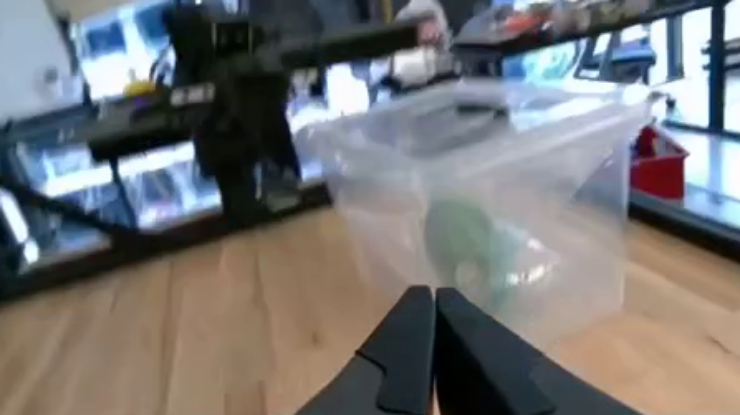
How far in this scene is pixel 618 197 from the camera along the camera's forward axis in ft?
1.182

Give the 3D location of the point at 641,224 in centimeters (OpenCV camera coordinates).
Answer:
(26.1, 1.6, 50.8)

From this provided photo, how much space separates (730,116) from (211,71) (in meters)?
3.982

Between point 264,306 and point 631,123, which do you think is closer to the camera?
point 631,123

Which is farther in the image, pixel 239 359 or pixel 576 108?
pixel 239 359

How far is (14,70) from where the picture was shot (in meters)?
2.771

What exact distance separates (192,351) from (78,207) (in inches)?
13.57

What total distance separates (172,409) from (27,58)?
3061 millimetres

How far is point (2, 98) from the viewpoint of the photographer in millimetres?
2739

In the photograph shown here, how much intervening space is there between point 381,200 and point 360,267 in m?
0.178

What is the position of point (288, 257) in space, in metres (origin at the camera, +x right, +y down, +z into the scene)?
(-0.093, 0.058, 0.622)

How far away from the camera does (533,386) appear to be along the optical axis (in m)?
0.065

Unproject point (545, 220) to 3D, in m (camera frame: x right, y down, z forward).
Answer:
(0.114, 0.009, 0.345)

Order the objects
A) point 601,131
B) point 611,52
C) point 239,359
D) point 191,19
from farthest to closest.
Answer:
point 611,52, point 191,19, point 239,359, point 601,131

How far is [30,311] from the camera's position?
647 mm

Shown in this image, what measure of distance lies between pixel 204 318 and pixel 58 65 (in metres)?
3.005

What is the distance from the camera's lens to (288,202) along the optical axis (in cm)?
75.8

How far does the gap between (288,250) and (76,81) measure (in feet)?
9.708

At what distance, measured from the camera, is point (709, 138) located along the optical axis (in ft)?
10.760

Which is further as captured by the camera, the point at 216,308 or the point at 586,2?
the point at 586,2

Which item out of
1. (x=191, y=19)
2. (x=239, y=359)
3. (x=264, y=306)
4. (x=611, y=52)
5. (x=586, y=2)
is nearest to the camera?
(x=239, y=359)

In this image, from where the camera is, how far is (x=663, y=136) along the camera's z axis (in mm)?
2766

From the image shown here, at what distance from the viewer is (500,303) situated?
0.353 m
